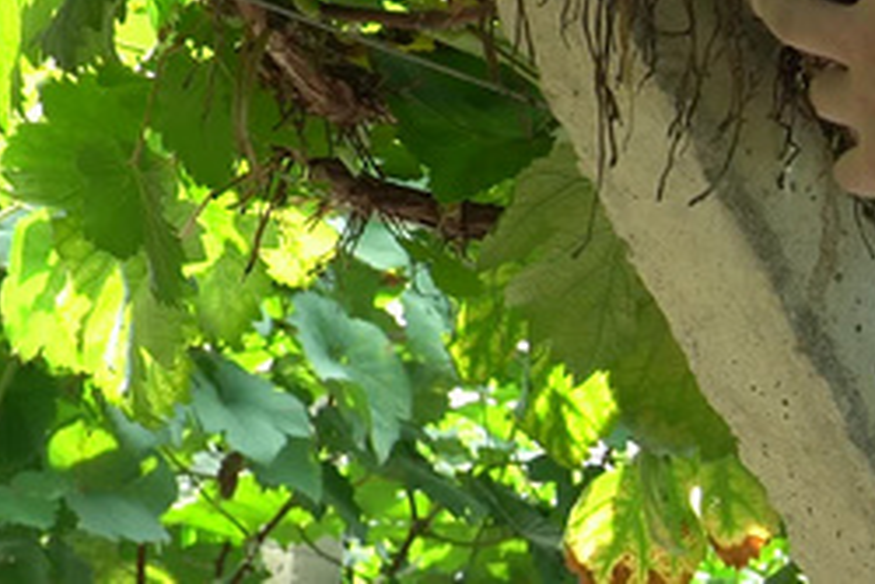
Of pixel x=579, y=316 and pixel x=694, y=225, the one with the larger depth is pixel x=579, y=316.
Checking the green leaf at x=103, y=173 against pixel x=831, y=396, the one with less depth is pixel x=831, y=396.
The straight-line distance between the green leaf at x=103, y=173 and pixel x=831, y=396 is 0.62 m.
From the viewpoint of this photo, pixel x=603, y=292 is 1.78 m away.
